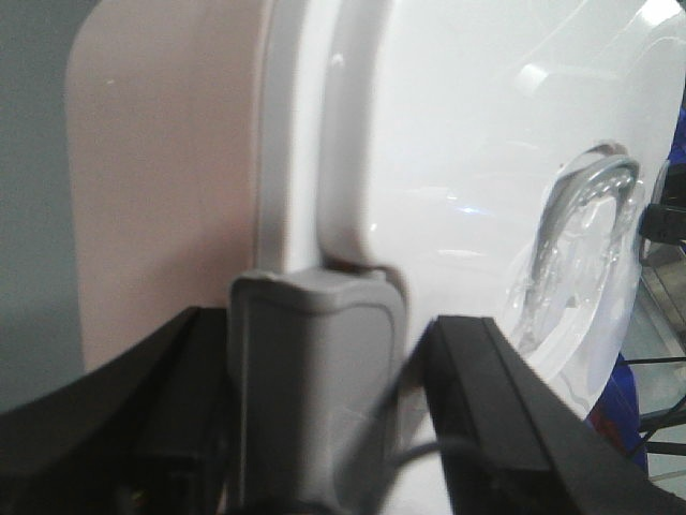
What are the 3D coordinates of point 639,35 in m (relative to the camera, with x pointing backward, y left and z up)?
(-0.179, -0.103, 0.067)

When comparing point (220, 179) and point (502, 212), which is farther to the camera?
point (502, 212)

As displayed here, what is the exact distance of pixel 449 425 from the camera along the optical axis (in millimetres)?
88

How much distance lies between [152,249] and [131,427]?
0.142 ft

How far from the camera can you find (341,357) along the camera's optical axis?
3.44 inches

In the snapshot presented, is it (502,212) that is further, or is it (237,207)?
(502,212)

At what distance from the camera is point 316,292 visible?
0.263ft

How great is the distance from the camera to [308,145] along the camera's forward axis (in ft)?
0.288

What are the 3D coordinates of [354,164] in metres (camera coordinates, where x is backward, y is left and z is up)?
(-0.089, -0.004, 0.012)

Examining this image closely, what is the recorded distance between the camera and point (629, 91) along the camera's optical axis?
0.186 meters

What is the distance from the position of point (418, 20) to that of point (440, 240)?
0.045m

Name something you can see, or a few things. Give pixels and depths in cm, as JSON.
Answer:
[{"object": "grey latch", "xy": [312, 387], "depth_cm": 8.6}, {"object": "glossy white lid", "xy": [461, 129], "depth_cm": 11.0}, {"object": "white bin", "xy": [162, 193], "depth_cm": 10.5}]

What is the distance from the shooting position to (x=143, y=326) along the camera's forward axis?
12.4cm

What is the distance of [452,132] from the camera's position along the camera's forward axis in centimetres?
10.8

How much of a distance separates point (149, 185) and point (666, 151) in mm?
261

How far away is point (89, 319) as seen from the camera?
0.447 ft

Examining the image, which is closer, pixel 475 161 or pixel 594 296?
pixel 475 161

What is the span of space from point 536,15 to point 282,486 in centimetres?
11.3
